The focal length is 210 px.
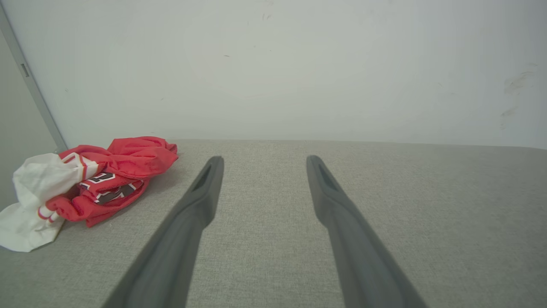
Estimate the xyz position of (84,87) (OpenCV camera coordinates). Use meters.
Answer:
(-0.586, -0.187, 0.621)

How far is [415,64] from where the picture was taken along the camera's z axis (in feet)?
1.847

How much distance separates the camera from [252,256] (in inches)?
8.57

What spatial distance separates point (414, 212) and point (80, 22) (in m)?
0.868

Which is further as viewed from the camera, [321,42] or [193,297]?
[321,42]

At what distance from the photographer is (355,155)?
15.80 inches

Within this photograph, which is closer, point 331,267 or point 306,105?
point 331,267

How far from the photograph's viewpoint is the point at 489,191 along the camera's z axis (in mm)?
303

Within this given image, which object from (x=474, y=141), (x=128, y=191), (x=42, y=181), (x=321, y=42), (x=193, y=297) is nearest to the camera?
(x=193, y=297)

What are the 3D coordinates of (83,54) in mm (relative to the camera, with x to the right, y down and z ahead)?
(-548, -269, 573)

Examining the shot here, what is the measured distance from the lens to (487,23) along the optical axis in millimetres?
508

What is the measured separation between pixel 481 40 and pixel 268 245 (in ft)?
2.474

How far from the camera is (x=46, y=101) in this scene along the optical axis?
64.5 centimetres

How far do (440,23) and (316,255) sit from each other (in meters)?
0.651

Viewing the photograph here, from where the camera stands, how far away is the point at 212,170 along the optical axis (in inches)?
3.56

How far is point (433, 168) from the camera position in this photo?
1.178 feet

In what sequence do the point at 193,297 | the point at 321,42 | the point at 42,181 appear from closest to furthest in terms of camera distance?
the point at 193,297, the point at 42,181, the point at 321,42

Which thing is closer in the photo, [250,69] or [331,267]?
[331,267]

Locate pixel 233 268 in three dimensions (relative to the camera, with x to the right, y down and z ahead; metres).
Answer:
(-0.040, 0.121, 0.206)

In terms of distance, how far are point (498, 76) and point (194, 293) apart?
89.2 centimetres

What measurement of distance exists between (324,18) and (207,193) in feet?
1.898

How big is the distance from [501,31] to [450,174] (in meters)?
0.502

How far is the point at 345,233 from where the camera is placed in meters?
0.065
